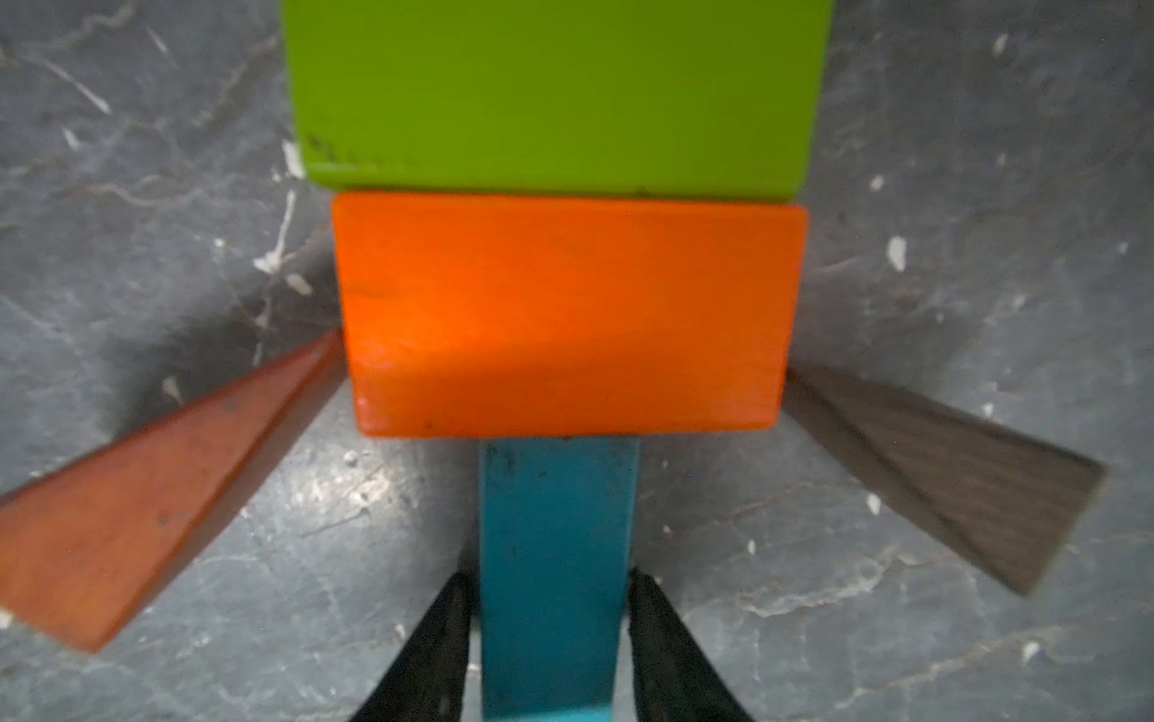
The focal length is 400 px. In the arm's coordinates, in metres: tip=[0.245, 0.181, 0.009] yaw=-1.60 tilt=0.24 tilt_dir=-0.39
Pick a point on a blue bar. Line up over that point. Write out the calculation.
Blue bar: at (559, 487)
Where the gripper would land: (559, 592)
Gap right in the picture ≈ -0.001 m
Gap up in the picture ≈ 0.031 m
Picture right, in the arm's axes = (cos(yaw), sin(yaw)) = (cos(-1.60), sin(-1.60)) = (-0.029, -1.000)
Picture up, in the arm's axes = (-sin(yaw), cos(yaw)) = (1.000, -0.029)
Move = gap right × picture right + gap up × picture up = -0.001 × (-0.029, -1.000) + 0.031 × (1.000, -0.029) = (0.031, 0.000) m
New position = tip + move = (0.245, 0.181) + (0.031, 0.000) = (0.276, 0.181) m
Length of the move = √(0.031² + 0.000²) = 0.031 m
Lined up before moving (within 0.02 m)? 0.031 ≥ 0.02, so no
